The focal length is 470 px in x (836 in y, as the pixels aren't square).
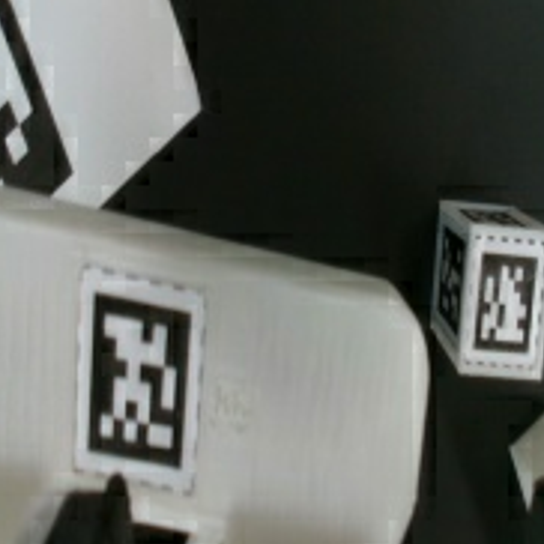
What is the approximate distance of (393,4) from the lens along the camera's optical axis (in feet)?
0.583

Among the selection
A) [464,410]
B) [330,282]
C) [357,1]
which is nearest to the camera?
[330,282]

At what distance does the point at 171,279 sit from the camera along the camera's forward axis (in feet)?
0.324

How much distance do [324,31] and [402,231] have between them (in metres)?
0.054

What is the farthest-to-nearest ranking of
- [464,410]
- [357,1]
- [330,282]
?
[464,410] > [357,1] > [330,282]

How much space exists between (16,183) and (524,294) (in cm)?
18.7

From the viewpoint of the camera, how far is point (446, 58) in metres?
0.180

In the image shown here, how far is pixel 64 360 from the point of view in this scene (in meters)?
0.101

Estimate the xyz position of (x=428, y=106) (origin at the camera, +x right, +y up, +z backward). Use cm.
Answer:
(6.2, 3.7, -18.2)

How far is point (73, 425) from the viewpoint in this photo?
0.103m

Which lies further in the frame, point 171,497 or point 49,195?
point 49,195

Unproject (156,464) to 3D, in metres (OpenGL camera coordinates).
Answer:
(-0.025, -0.024, -0.104)

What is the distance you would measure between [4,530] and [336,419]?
7.2 centimetres

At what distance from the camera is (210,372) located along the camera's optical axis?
0.333 ft

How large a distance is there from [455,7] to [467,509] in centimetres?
12.0

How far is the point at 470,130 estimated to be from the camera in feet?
0.603

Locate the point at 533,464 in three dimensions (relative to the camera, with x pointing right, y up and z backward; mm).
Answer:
(106, -44, -187)

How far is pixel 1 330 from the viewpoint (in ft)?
0.330

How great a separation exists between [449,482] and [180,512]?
0.457ft

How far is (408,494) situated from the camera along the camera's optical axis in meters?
0.105

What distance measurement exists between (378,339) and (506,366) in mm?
88

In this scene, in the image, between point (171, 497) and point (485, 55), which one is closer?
point (171, 497)
